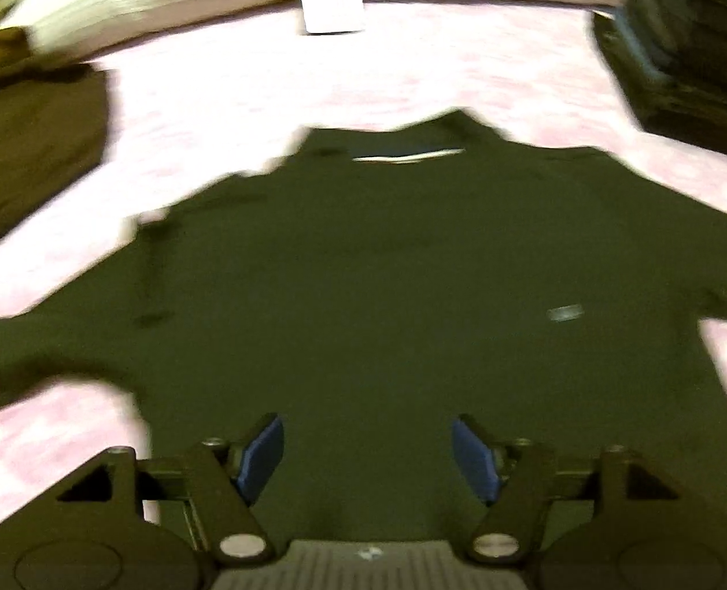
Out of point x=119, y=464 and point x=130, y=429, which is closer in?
point x=119, y=464
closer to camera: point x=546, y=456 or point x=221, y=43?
point x=546, y=456
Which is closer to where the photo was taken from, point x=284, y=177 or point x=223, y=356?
point x=223, y=356
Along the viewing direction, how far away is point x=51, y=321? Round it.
12 inches
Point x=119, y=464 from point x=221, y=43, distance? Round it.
26 inches
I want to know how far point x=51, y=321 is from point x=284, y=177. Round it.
10 inches
